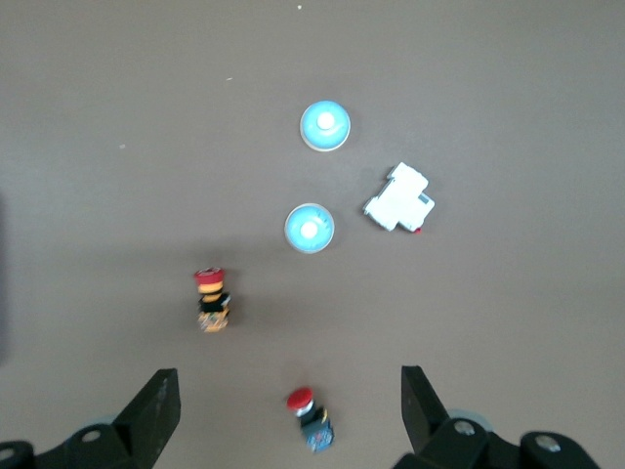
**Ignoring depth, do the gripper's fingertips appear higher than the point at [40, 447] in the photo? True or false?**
true

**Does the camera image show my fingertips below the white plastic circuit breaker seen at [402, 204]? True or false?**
true

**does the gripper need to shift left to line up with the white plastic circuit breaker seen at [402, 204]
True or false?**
false

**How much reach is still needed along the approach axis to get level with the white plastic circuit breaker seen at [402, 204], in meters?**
0.310m

